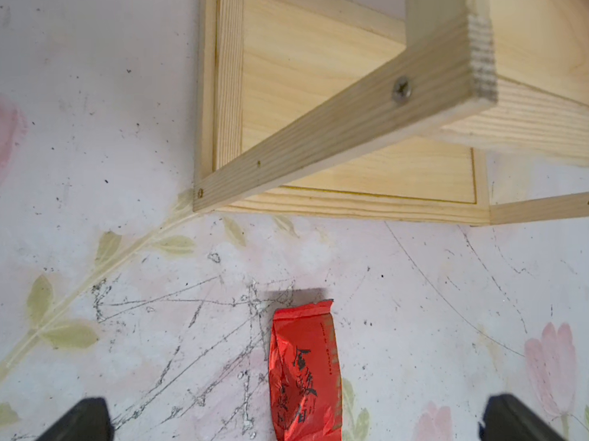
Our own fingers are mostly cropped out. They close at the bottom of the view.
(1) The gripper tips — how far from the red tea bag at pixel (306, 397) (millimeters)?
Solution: About 203 millimeters
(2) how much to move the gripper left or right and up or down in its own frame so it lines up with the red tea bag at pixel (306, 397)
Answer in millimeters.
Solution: Right by 7 millimeters, down by 157 millimeters
